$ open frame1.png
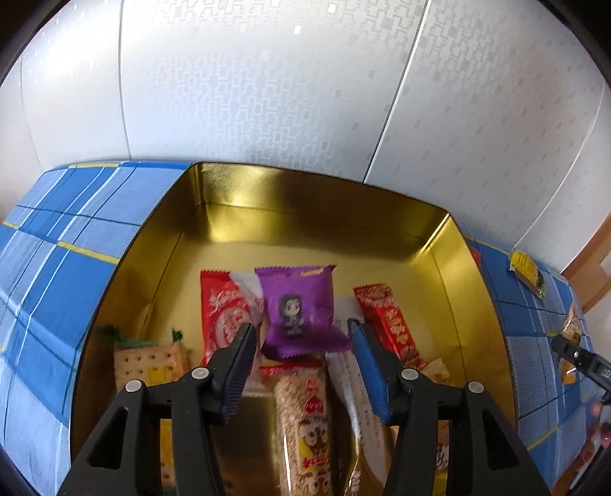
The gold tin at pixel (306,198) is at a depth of 22.9 cm.
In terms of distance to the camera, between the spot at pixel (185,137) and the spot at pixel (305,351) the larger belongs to the spot at pixel (185,137).
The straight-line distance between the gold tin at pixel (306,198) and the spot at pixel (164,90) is 26.2 cm.
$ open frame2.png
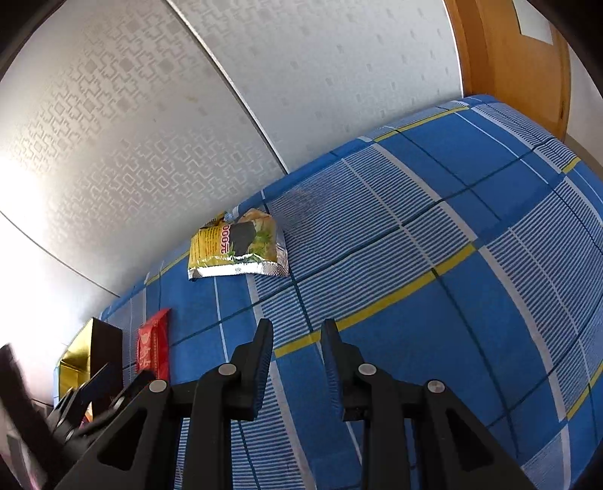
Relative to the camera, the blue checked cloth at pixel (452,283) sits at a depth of 12.8 cm.
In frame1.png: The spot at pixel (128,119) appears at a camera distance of 23.5 cm.
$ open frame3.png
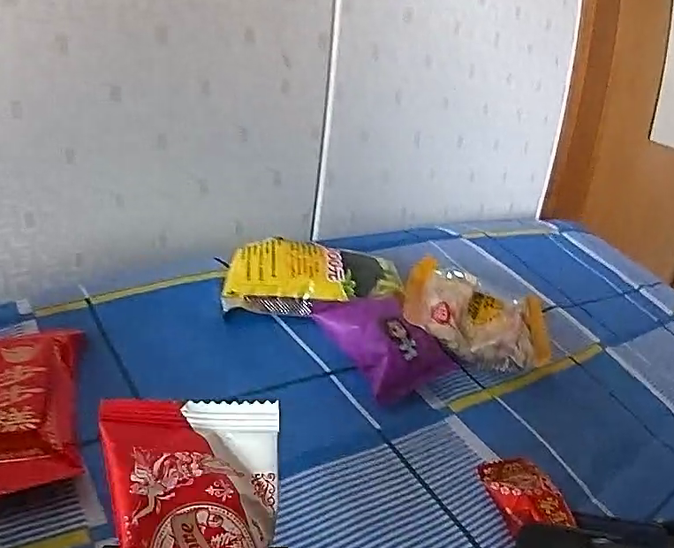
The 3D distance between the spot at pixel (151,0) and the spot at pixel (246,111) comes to 10.8 cm.
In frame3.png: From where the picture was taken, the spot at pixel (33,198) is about 30.7 cm away.
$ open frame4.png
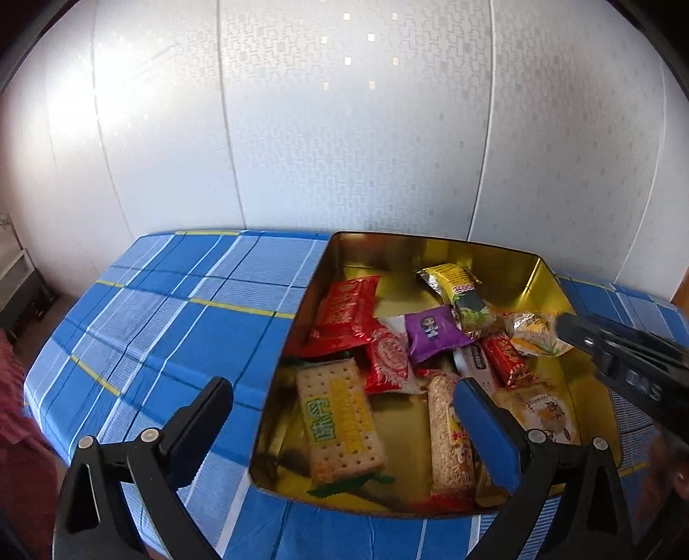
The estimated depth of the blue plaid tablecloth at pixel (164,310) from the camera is 29.3 cm.
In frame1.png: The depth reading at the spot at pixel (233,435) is 10.8 cm.
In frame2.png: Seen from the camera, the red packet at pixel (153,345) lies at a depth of 19.9 cm.
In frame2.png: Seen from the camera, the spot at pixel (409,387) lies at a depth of 6.8 cm.
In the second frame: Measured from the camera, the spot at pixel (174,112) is 19.1 cm away.
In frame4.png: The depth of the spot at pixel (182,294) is 31.7 cm.
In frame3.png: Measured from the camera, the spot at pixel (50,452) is 18.4 cm away.
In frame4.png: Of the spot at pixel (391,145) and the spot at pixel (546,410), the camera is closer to the spot at pixel (546,410).
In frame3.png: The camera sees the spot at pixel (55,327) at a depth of 27.0 cm.
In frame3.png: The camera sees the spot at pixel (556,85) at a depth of 59.3 cm.
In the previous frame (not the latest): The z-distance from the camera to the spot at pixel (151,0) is 30.2 cm.
